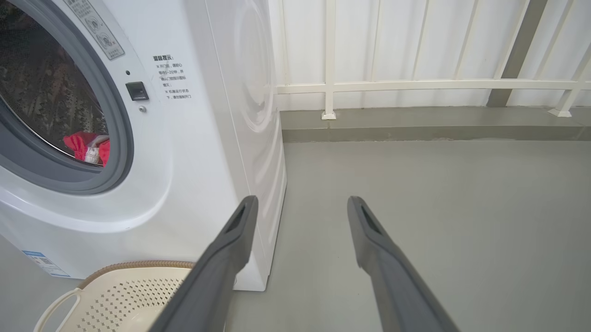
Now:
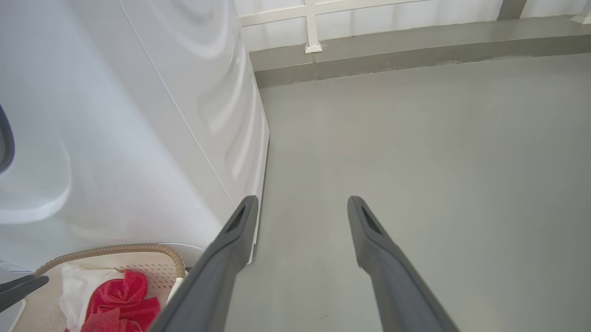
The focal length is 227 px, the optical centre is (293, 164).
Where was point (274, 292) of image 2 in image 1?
[282, 318]
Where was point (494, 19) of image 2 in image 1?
[483, 105]
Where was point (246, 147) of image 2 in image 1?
[272, 193]
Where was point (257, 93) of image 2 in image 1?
[282, 149]
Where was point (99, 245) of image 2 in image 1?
[148, 259]
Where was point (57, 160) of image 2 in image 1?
[153, 190]
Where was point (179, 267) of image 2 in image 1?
hidden
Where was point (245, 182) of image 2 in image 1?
[269, 221]
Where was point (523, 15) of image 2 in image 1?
[509, 104]
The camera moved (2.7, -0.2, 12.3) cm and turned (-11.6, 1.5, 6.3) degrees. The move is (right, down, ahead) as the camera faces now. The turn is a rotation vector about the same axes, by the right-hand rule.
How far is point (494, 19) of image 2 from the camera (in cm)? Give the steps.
Match in image 1: (483, 105)
Lens distortion: too large to triangulate
Depth ≈ 88.2 cm
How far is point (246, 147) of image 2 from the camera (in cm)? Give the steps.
Match in image 1: (272, 193)
Lens distortion: small
Corrected for the turn = (272, 193) rotated by (11.6, -1.5, -6.3) degrees = (267, 149)
Parallax in x = 267 - 246 = 21 px
Pixels from centre = 267 - 293 = -26 px
Depth = (focal length · move right - pixels from centre · move ahead) / parallax = (227 · 2.7 - (-26) · 12.3) / 21 = (612.9 - (-319.8)) / 21 = 932.7 / 21 = 44.4 cm
